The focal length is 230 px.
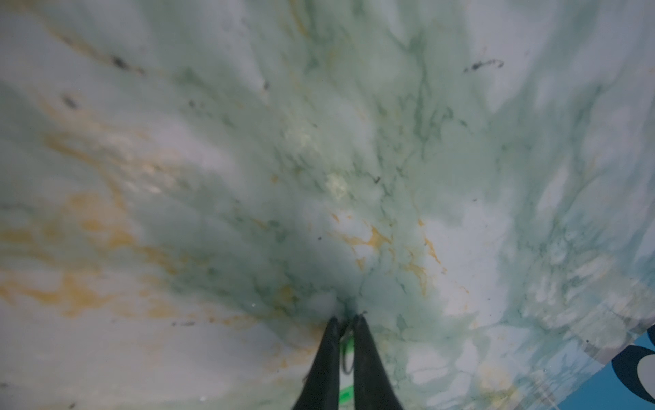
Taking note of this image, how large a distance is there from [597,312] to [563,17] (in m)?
0.305

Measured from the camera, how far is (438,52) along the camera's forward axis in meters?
0.065

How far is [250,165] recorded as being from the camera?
0.060 meters

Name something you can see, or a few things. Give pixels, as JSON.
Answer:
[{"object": "green key tag", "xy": [348, 343]}]

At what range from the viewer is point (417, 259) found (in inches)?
3.92

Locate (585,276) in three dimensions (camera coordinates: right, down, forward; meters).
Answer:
(0.192, 0.056, 0.179)

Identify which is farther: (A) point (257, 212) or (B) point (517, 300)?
(B) point (517, 300)

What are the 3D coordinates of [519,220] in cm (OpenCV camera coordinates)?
(8.9, 0.9, 11.4)

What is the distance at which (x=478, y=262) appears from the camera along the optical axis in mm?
117

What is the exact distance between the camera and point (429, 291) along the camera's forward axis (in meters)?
0.113

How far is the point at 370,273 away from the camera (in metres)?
0.093

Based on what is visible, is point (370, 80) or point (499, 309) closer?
point (370, 80)

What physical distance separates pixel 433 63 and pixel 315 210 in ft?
0.174

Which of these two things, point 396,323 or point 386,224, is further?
point 396,323

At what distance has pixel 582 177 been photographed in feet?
0.388

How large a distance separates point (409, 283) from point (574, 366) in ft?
1.279

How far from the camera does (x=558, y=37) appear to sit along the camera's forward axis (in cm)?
7.7

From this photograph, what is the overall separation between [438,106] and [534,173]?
0.217 feet
